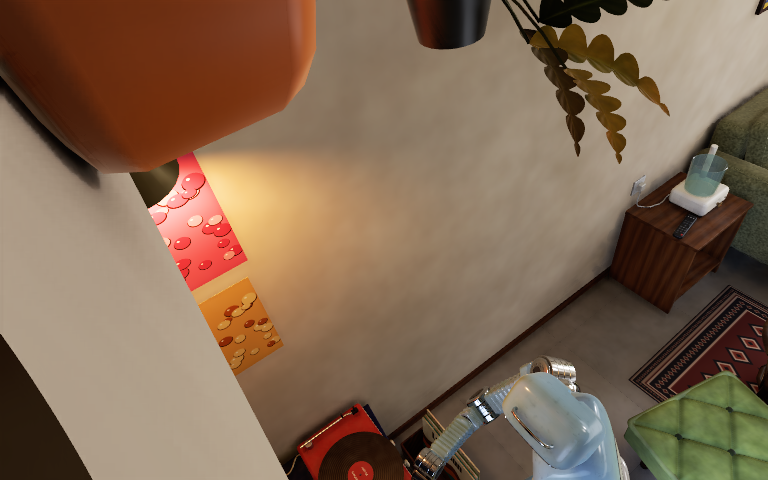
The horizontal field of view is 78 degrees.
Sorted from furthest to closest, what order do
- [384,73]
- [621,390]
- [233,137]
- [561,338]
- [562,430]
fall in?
[561,338] → [621,390] → [384,73] → [233,137] → [562,430]

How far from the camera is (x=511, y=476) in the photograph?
2072 mm

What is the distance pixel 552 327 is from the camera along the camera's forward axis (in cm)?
255.9

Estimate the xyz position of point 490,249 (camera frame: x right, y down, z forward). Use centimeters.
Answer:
(41.4, 3.7, 186.1)

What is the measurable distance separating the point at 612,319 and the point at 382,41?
2081 millimetres

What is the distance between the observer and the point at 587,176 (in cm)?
200.0

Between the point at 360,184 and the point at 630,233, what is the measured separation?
1.762 metres

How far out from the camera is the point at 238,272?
3.966 feet

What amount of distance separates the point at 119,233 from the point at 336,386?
1781mm

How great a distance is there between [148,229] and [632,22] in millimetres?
1897

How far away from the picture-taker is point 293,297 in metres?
1.371

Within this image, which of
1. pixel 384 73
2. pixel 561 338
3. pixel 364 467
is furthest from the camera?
pixel 561 338

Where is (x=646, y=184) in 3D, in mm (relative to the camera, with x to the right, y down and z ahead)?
(1316, -278, 2400)

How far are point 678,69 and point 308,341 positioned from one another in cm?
182.5

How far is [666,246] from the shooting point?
7.545ft

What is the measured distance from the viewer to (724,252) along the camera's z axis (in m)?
2.537

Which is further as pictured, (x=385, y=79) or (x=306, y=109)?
(x=385, y=79)

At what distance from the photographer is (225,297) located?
4.016ft

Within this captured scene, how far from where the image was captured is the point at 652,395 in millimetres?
2222

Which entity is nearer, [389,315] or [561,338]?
[389,315]

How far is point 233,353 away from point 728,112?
2711 mm

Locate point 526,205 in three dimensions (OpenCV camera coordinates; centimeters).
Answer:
(54.8, -13.3, 184.1)

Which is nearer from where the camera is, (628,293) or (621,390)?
(621,390)
